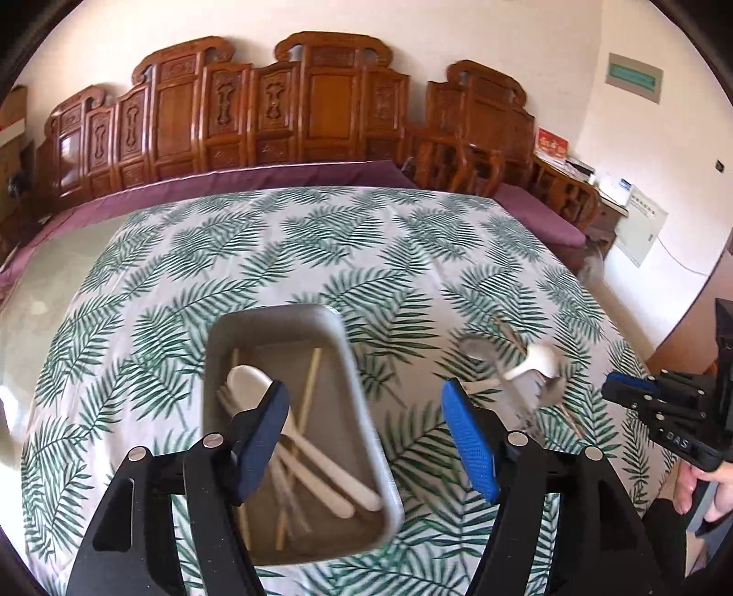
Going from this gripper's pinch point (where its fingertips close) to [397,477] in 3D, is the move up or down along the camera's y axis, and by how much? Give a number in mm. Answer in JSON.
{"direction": "down", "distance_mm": 101}

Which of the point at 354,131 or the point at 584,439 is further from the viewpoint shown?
the point at 354,131

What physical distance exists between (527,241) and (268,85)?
1.148 meters

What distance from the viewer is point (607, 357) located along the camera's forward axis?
328 mm

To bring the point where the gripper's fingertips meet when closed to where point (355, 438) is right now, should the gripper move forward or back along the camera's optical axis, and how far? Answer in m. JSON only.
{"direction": "forward", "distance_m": 0.093}

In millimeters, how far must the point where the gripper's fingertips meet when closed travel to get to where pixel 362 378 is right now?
141

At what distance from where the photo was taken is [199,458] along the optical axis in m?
0.062

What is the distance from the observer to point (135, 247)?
1.230ft

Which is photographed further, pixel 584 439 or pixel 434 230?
pixel 434 230

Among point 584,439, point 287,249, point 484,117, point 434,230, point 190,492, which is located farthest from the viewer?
point 484,117

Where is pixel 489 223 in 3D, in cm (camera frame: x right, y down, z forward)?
(28.0, -20.1, 57.7)

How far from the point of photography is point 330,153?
108.2 cm

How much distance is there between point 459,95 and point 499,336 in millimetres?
1328

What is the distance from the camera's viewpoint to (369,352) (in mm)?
293

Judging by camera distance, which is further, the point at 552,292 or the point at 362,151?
the point at 362,151

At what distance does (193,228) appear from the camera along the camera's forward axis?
428 millimetres

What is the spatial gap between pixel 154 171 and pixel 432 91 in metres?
1.334

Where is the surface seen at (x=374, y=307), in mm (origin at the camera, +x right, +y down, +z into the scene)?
(10, -6, 336)

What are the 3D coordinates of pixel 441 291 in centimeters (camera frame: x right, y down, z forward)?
(10.3, -2.8, 37.8)

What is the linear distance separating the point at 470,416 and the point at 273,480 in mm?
177

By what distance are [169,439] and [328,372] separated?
0.171m

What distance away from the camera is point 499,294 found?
0.392 meters

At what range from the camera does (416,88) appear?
1008mm

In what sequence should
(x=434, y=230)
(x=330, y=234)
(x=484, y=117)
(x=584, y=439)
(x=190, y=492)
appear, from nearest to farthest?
(x=190, y=492)
(x=584, y=439)
(x=330, y=234)
(x=434, y=230)
(x=484, y=117)

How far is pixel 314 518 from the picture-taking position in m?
0.170

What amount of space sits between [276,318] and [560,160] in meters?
1.891

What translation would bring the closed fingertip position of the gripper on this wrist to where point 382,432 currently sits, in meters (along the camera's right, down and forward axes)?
(0.014, 0.071, 0.102)
